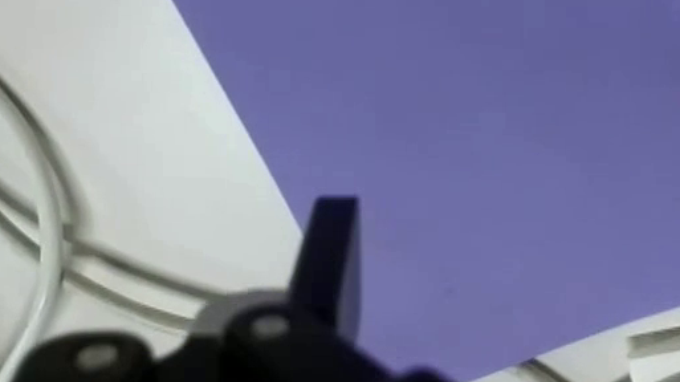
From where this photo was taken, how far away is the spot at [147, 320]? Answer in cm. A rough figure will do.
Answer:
~43 cm
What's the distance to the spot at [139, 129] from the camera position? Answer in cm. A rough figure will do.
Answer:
~40 cm
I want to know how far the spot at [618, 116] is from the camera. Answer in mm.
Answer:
~360 mm
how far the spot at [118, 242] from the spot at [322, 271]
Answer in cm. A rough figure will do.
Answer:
~31 cm
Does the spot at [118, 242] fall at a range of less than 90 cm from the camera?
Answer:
yep
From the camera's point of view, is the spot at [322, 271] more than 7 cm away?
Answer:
yep
